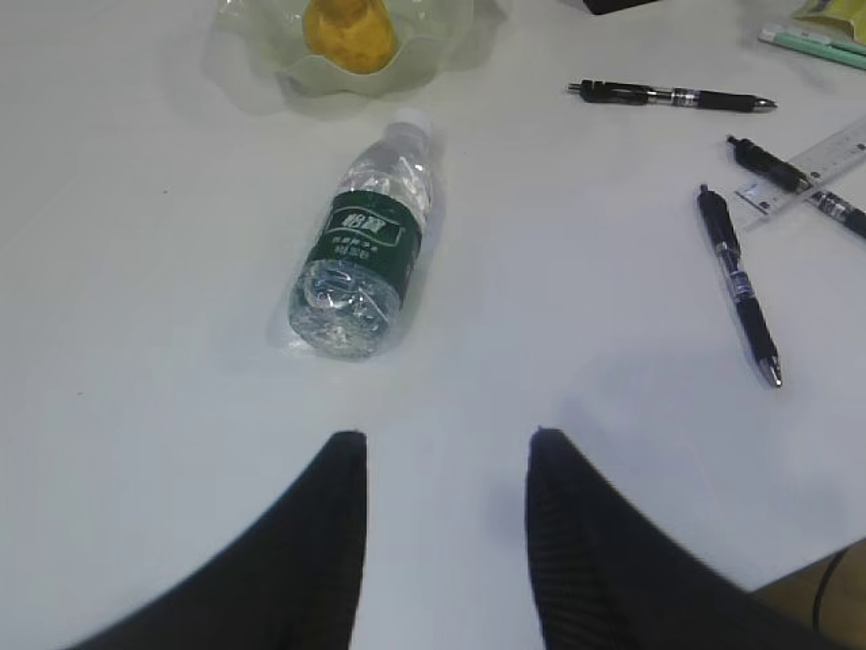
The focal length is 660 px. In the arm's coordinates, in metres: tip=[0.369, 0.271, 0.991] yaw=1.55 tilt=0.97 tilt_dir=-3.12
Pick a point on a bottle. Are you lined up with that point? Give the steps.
Bottle: at (347, 297)
Where the gripper would land if it went straight down: below the image
Gap right in the image: about -0.061 m
Gap up in the image: about 0.165 m
Image right, in the arm's axes = (cos(yaw), sin(yaw)) = (cos(1.55), sin(1.55)) = (0.021, 1.000)
Image up, in the arm's axes = (-sin(yaw), cos(yaw)) = (-1.000, 0.021)
Move = gap right * image right + gap up * image up = -0.061 * (0.021, 1.000) + 0.165 * (-1.000, 0.021) = (-0.166, -0.058) m
New position = tip + move = (0.369, 0.271) + (-0.166, -0.058) = (0.203, 0.213) m
Length of the move = sqrt((-0.166)^2 + (-0.058)^2) = 0.176 m
Lined up (within 0.02 m)? 0.176 >= 0.02, so no
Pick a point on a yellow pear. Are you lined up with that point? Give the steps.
Yellow pear: at (349, 33)
Where the gripper would land if it went straight down: below the image
Gap right in the image: about -0.078 m
Gap up in the image: about 0.403 m
Image right, in the arm's axes = (cos(yaw), sin(yaw)) = (cos(1.55), sin(1.55)) = (0.021, 1.000)
Image up, in the arm's axes = (-sin(yaw), cos(yaw)) = (-1.000, 0.021)
Move = gap right * image right + gap up * image up = -0.078 * (0.021, 1.000) + 0.403 * (-1.000, 0.021) = (-0.405, -0.070) m
New position = tip + move = (0.369, 0.271) + (-0.405, -0.070) = (-0.036, 0.201) m
Length of the move = sqrt((-0.405)^2 + (-0.070)^2) = 0.411 m
Lined up (within 0.02 m)? 0.411 >= 0.02, so no
